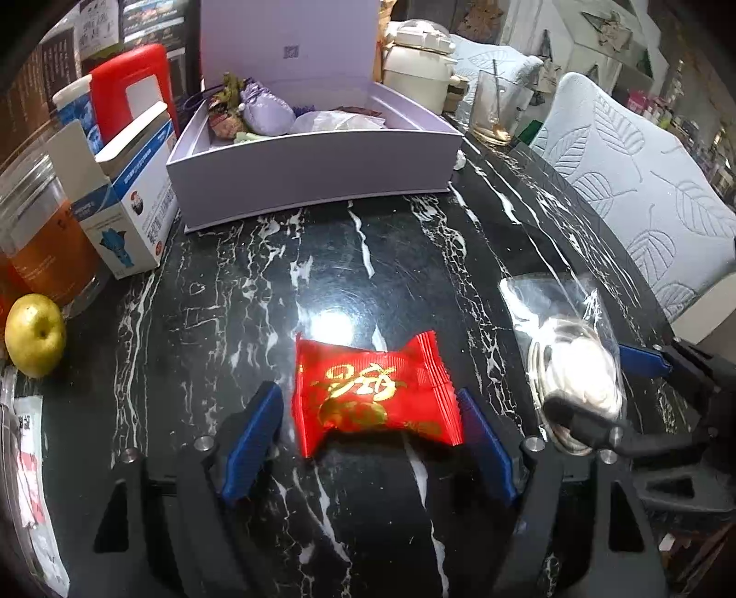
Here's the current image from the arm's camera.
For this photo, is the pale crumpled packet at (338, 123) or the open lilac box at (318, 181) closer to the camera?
The open lilac box
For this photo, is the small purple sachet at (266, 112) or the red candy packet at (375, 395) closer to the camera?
The red candy packet
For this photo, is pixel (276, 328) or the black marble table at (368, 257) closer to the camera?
Pixel (276, 328)
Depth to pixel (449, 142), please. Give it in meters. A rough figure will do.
0.19 m
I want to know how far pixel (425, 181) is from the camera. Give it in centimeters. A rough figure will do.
21 cm
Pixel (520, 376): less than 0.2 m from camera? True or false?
True
